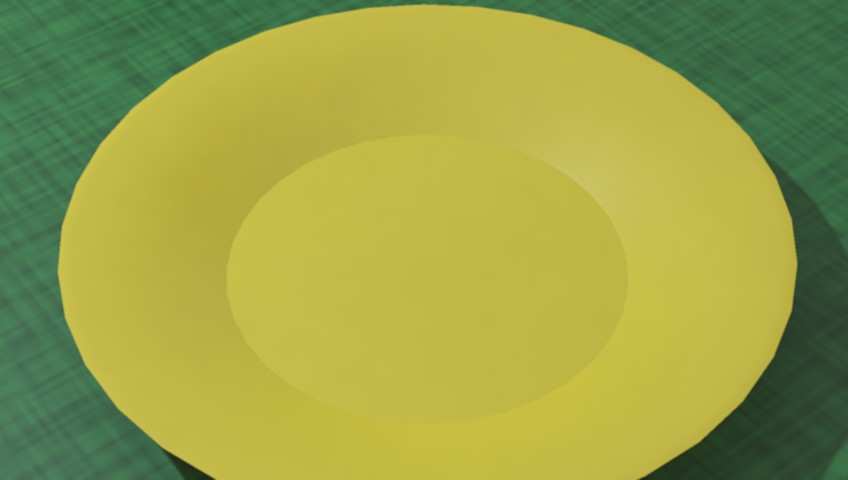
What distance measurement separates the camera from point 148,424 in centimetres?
32.7

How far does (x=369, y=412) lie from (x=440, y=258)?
0.05m

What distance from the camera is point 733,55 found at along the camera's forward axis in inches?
17.44

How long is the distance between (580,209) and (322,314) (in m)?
0.07

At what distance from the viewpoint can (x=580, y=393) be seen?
13.68 inches

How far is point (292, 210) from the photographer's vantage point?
393mm

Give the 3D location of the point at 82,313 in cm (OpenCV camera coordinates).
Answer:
(-7.5, 1.6, 34.9)

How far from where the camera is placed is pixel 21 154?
414 millimetres

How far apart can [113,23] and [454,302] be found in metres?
0.15

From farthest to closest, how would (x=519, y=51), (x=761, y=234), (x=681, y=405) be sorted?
(x=519, y=51), (x=761, y=234), (x=681, y=405)

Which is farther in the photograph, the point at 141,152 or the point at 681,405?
the point at 141,152

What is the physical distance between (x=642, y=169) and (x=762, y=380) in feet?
0.21

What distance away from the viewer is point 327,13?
1.501 feet

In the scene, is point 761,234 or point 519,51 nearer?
point 761,234

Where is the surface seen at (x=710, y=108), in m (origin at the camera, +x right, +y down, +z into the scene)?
(0.072, -0.033, 0.398)

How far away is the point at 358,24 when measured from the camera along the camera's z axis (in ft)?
1.39

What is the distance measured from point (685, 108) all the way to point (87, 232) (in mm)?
151

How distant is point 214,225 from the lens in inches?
15.19

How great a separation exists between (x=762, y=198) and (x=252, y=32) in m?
0.16

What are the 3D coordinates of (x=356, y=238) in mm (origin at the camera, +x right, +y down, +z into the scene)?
(-16, 0, 386)

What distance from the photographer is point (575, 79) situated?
0.41 m

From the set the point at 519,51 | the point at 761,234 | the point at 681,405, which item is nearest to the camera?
the point at 681,405

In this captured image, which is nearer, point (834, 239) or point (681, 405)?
point (681, 405)
